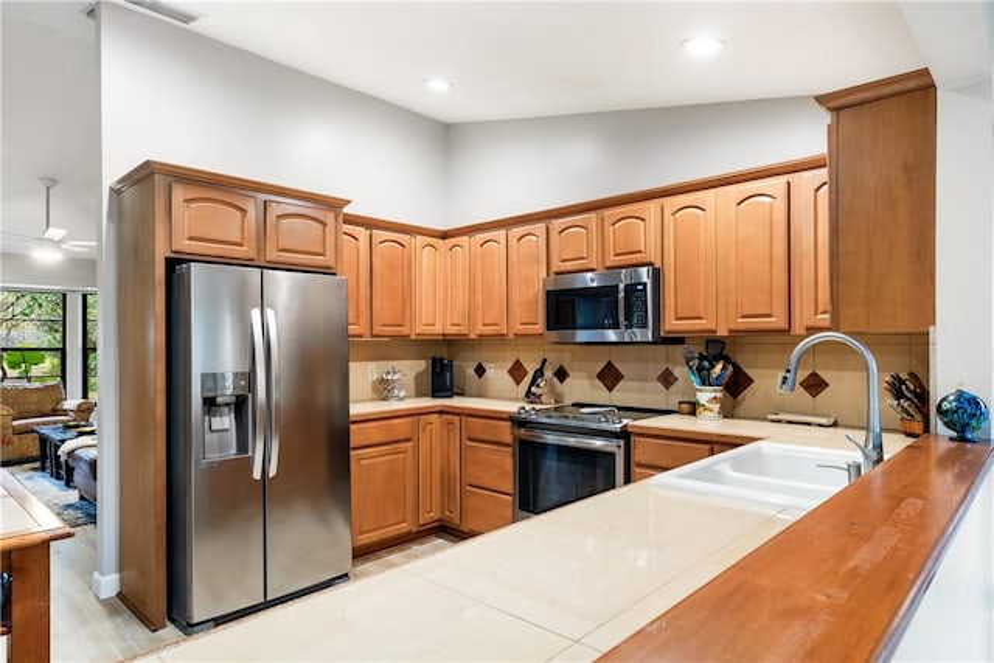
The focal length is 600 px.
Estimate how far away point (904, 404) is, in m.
2.654
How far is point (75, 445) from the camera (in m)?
5.270
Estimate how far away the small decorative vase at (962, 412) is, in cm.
187.5
